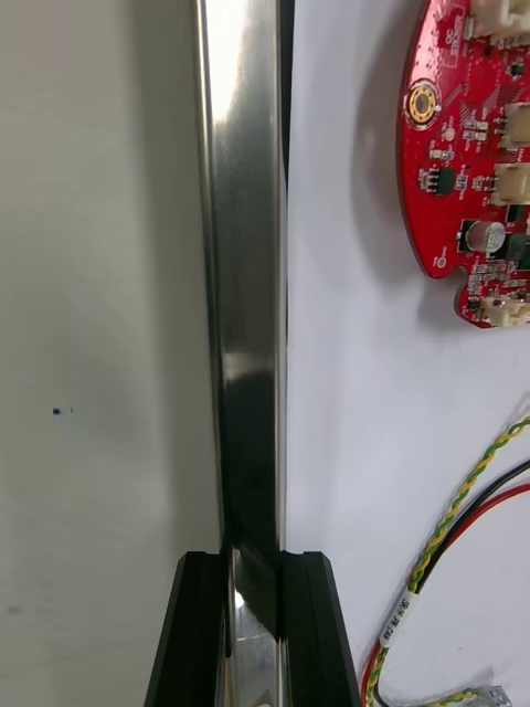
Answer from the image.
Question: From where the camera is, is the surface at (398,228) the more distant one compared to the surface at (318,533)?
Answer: No

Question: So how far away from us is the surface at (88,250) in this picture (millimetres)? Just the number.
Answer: 95

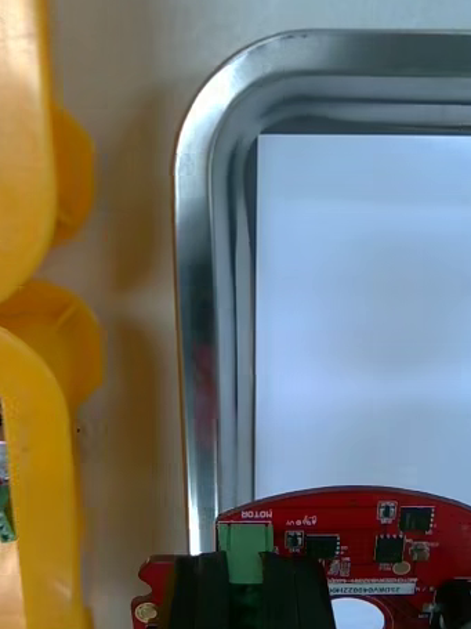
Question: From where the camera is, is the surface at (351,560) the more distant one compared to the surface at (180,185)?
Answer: No

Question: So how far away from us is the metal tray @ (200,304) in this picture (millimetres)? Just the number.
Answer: 164

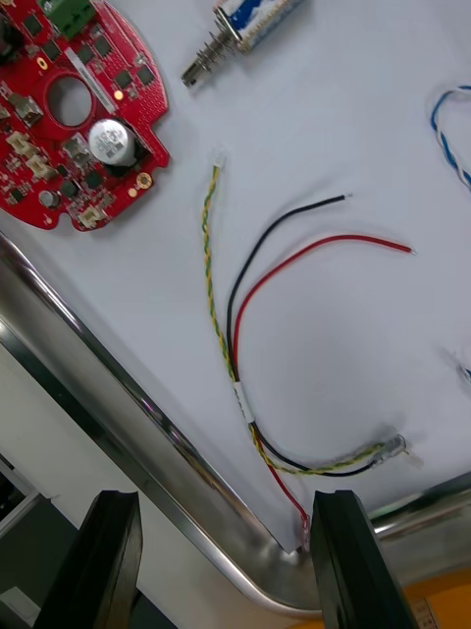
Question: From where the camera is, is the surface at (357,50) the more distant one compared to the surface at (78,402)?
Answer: No

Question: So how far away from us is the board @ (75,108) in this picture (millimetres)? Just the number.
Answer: 157

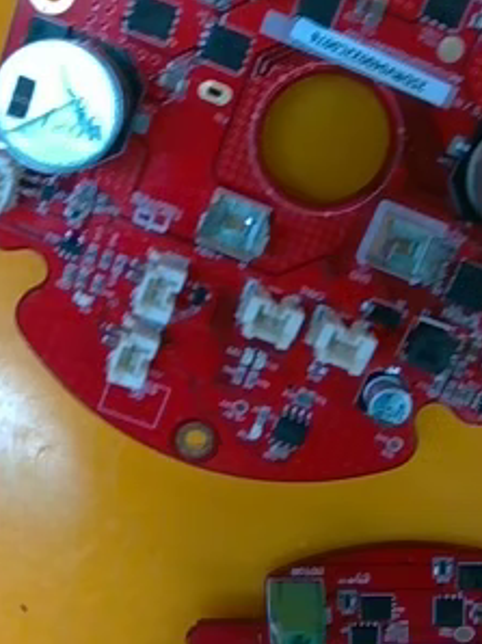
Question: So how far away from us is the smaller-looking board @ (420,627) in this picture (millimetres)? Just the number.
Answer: 167

